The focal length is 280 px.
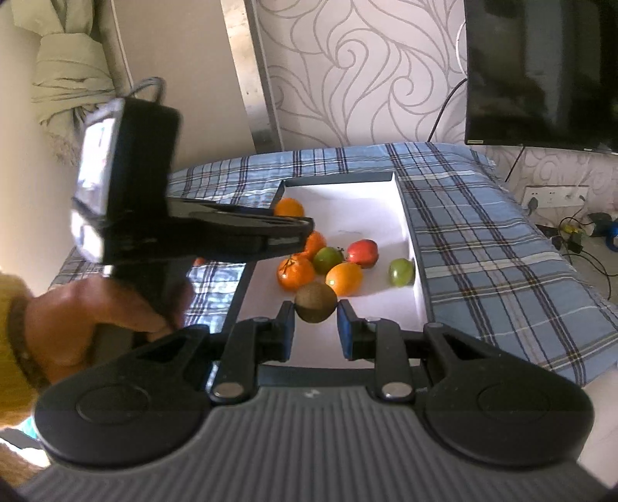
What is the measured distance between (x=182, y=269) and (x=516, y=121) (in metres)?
0.74

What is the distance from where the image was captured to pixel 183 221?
0.13 meters

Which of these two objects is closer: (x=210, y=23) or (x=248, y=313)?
(x=248, y=313)

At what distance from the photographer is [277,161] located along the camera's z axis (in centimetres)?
55.0

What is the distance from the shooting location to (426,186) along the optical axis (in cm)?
43.3

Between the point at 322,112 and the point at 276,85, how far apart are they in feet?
0.43

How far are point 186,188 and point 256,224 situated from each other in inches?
18.31

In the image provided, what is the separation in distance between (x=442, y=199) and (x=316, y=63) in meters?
0.42

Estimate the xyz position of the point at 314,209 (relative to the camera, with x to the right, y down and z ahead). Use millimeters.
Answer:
(1, -41, 419)

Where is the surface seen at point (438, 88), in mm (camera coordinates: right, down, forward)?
(301, -359, 579)

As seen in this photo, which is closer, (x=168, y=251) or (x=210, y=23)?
(x=168, y=251)

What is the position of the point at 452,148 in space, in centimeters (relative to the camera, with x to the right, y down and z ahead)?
(28.6, -18.2, 52.1)

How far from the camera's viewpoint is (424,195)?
412mm

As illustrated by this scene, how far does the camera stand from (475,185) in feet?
1.35

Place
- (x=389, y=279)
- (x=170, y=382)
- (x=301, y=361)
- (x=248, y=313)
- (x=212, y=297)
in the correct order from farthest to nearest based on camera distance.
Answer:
1. (x=212, y=297)
2. (x=389, y=279)
3. (x=248, y=313)
4. (x=301, y=361)
5. (x=170, y=382)

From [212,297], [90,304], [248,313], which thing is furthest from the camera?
[212,297]

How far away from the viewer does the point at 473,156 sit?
518mm

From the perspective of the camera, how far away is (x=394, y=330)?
8.5 centimetres

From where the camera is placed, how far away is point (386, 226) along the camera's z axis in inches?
14.30

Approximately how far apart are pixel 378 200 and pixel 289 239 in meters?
0.26

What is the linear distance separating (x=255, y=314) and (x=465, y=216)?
302mm

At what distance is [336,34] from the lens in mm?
521

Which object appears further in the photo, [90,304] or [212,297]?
[212,297]
